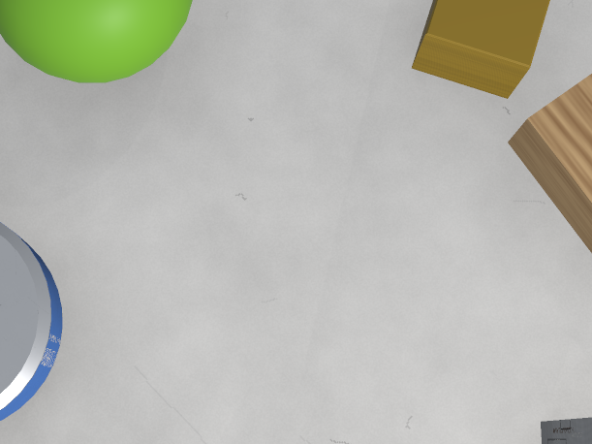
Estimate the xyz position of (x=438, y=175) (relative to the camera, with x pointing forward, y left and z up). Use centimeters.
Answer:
(48.4, -5.9, 1.9)

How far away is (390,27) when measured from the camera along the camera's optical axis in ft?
1.627

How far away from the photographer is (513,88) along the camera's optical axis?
1.567 ft

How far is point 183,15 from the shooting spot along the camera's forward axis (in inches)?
17.74

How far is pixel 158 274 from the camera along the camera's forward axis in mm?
473

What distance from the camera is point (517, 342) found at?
47.3 centimetres

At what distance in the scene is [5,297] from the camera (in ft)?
1.424

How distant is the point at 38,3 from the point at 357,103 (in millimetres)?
140

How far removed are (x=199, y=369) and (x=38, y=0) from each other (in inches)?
6.15

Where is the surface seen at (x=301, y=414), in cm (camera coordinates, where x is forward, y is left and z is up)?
(46.4, -0.2, -7.7)

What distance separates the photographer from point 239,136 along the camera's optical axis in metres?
0.485

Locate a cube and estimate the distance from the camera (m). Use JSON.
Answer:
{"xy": [483, 31], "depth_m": 0.452}

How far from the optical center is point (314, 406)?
0.465m
